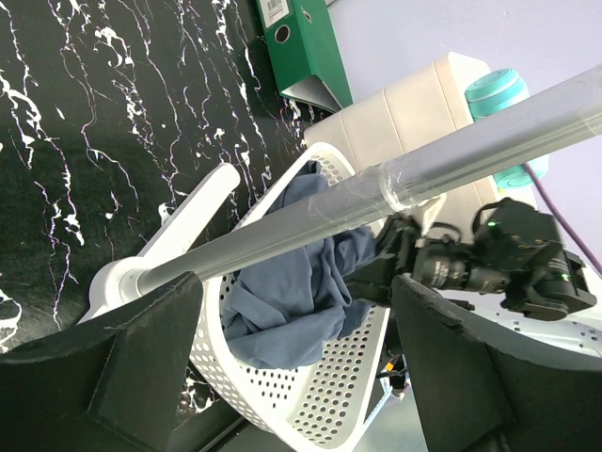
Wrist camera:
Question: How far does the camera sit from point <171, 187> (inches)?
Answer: 15.1 inches

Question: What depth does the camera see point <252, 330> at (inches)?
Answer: 14.8 inches

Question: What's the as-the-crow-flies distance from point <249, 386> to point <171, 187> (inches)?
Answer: 8.5 inches

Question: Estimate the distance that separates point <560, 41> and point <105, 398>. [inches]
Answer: 36.5 inches

